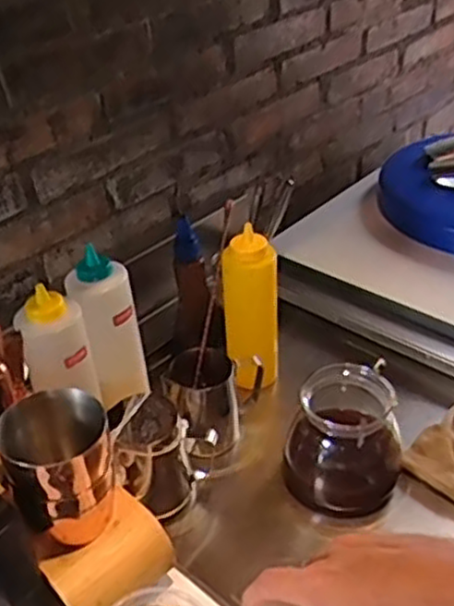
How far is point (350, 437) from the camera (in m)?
0.708
